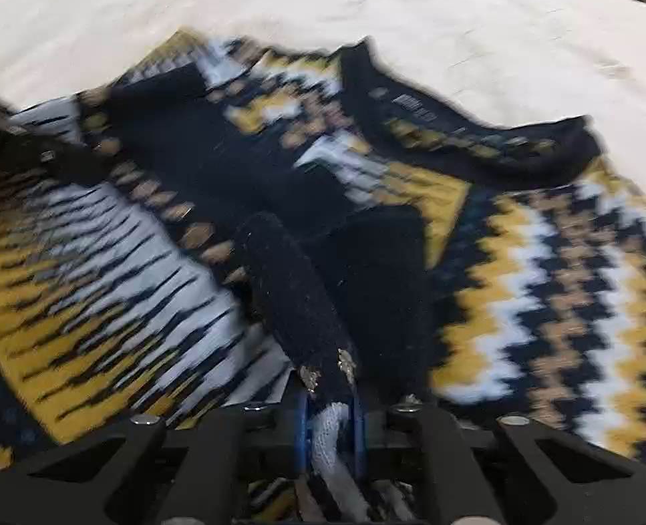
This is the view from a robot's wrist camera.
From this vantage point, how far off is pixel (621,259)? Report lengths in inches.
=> 8.1 in
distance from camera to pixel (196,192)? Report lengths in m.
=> 0.211 m
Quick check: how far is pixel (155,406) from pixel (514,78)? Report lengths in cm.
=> 31.8 cm
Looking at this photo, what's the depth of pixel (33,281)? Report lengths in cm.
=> 16.5 cm
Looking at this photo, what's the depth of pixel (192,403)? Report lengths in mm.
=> 145 mm
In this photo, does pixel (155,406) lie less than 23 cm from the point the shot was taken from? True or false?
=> true
